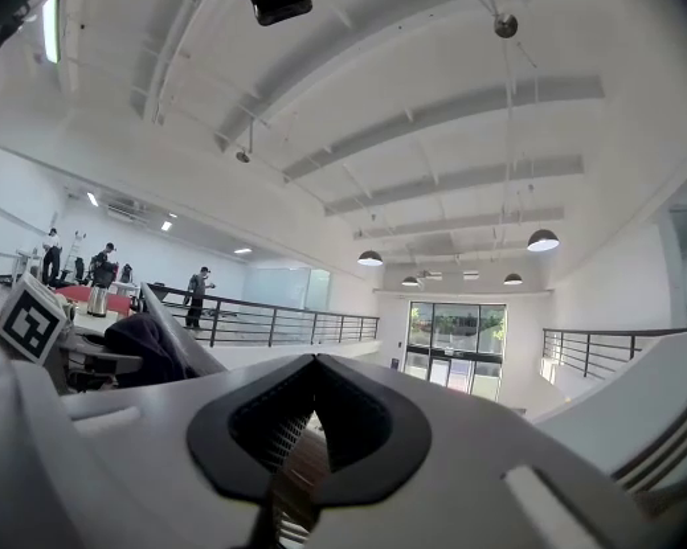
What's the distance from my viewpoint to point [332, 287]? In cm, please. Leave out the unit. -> 513.4
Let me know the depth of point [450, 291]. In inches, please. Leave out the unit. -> 225.2
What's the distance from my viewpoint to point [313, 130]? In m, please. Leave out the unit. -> 2.415
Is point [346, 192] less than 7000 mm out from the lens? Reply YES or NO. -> YES.
